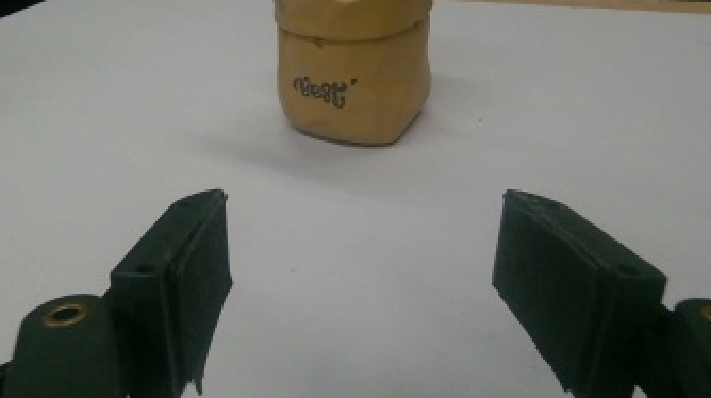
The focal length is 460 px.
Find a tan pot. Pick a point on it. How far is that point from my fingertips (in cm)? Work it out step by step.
Where the fingertips would meet: pixel (359, 231), depth: about 11.2 cm
Tan pot: pixel (352, 71), depth: about 21.8 cm
Forward = object depth - fingertip depth = 21.8 - 11.2 = 10.6 cm
Right of the fingertips: about 0.5 cm
Down from the fingertips: about -6.9 cm
Distance = sqrt(forward^2 + right^2 + down^2) = sqrt(10.6^2 + 0.5^2 + (-6.9)^2) = 12.7 cm
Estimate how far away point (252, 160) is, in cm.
25.2
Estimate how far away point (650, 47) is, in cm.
29.8
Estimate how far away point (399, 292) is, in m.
0.17
